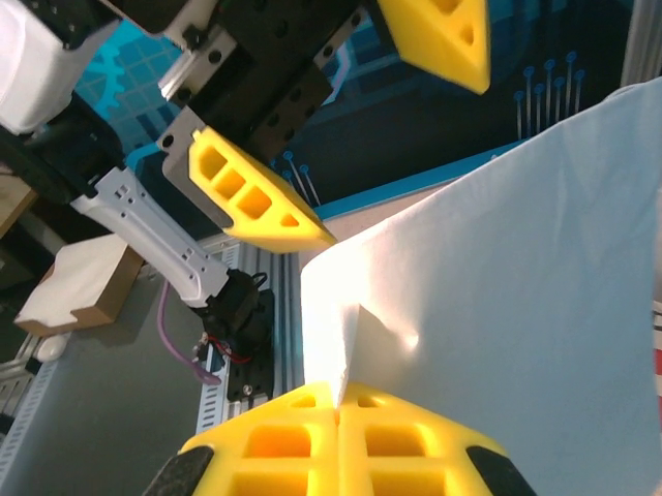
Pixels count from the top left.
At what distance from the camera does the point at column 568, row 89 appear (cm)? Format: JSON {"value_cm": 75.0}
The point at column 462, row 242 or the point at column 233, row 195, which one's closer? Format: JSON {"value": "point at column 462, row 242"}
depth of the point at column 98, row 296
(Unit: cm) Format: JSON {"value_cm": 79.1}
How far apart are the point at column 461, row 107 and the point at column 233, row 195 in real space, point to point (cm)? Format: JSON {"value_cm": 70.9}
Tell me how far into the scene the point at column 467, row 158 sits, measured from the camera. (Unit: cm) Format: JSON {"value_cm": 83.1}
Estimate, in the real 3D scene, the distance from the point at column 568, row 89 to the point at column 98, row 296. (Unit: cm) Format: JSON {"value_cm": 98.3}
Is the point at column 10, row 339 in excess of 36 cm from the lens? Format: JSON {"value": true}
For this image, determine the depth of the point at column 461, row 107. (Unit: cm) Format: JSON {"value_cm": 75.6}
